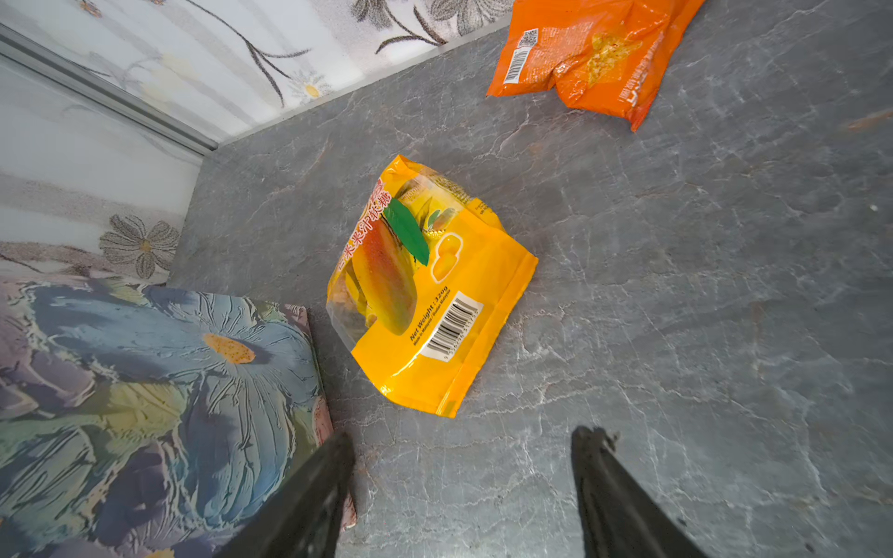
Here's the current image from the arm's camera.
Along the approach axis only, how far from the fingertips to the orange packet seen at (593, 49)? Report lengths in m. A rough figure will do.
0.22 m
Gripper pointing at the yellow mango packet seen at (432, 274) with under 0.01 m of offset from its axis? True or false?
false
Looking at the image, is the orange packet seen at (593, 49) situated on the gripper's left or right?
right
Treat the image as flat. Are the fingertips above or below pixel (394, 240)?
below
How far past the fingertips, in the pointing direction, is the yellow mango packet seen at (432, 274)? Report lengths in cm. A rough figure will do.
14 cm
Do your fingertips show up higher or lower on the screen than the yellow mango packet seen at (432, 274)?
lower
